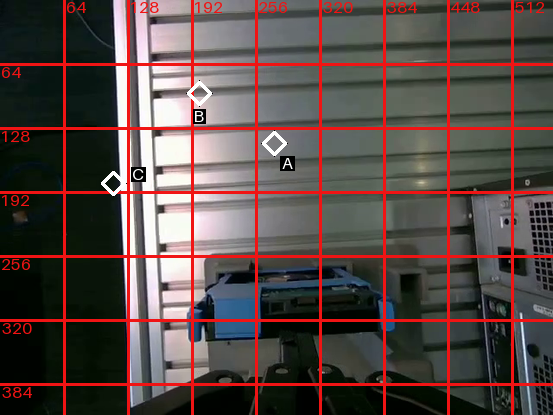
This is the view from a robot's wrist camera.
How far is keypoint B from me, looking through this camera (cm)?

35.6

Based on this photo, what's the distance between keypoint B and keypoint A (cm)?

9.4

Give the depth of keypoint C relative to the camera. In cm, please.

115.3

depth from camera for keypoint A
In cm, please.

35.5

